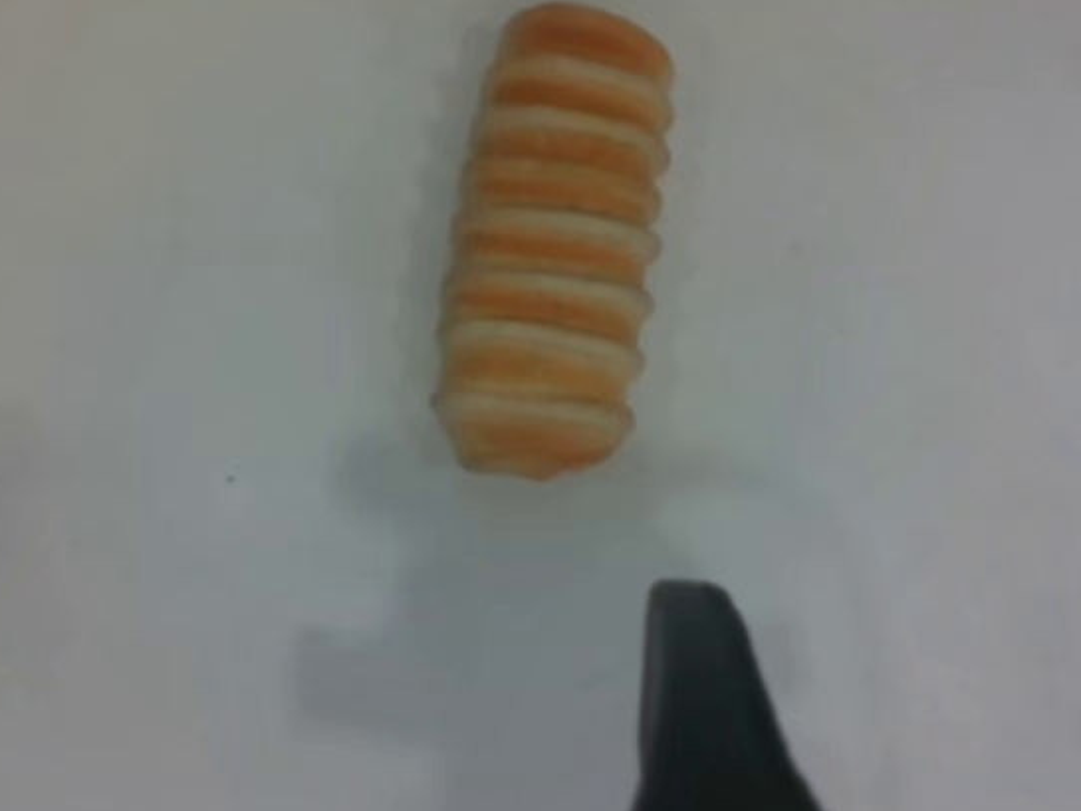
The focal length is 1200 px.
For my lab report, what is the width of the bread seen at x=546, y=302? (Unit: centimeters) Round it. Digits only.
6
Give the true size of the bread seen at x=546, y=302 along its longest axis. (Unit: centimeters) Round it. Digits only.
14
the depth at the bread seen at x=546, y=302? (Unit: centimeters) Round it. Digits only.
35
